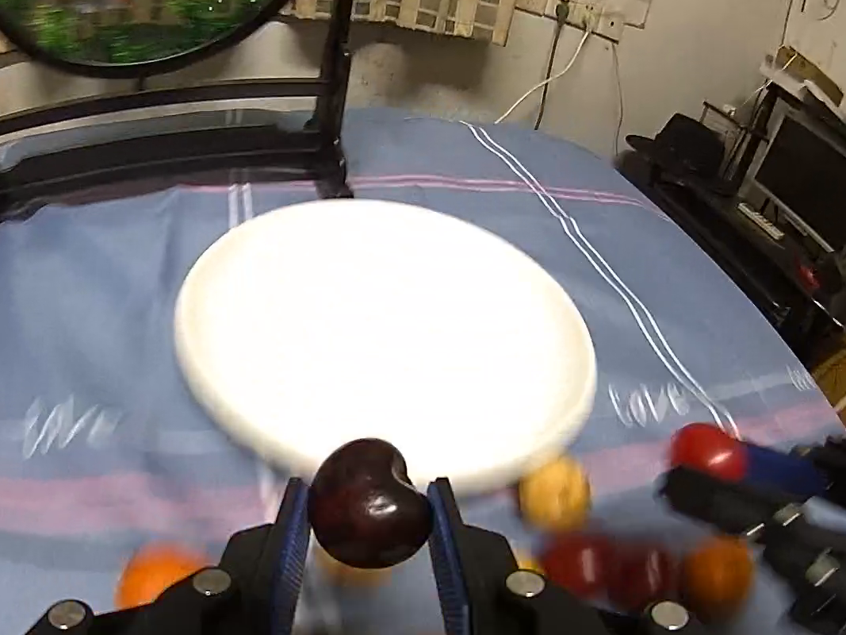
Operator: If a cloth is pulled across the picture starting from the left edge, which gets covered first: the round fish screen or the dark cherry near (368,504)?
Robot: the round fish screen
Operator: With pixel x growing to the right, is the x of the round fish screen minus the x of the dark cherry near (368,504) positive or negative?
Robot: negative
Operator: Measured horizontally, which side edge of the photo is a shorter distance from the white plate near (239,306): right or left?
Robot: left
